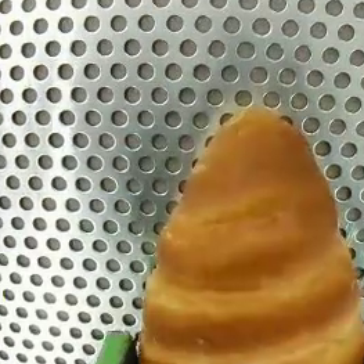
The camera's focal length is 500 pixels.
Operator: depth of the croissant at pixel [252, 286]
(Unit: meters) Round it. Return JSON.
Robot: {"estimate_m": 0.12}
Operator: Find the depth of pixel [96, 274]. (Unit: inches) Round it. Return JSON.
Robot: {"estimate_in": 7}
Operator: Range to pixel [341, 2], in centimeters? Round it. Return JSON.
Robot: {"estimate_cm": 13}
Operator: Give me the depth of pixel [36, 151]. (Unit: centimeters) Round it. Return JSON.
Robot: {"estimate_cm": 16}
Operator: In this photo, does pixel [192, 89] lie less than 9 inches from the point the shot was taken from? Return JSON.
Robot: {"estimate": true}
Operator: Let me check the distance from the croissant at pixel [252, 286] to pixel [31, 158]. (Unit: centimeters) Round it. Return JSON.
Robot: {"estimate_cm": 8}
